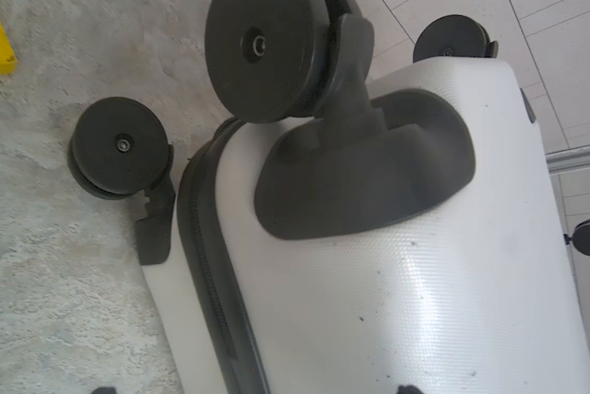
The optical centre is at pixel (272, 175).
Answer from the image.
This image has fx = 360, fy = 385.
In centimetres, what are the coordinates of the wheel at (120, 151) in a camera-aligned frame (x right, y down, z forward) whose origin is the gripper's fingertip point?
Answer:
(-8.9, -7.2, 12.7)
